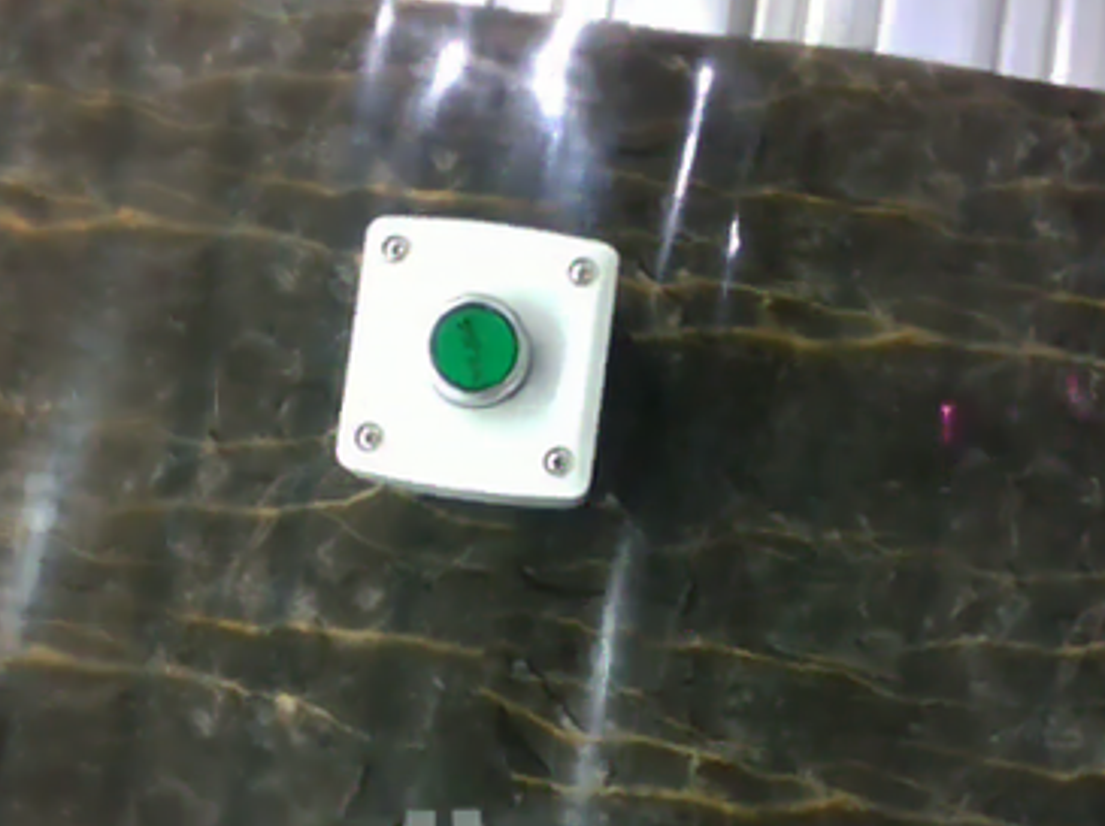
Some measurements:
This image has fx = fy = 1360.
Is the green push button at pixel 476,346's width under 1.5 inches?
Yes

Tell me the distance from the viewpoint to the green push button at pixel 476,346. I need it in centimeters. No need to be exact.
35 centimeters

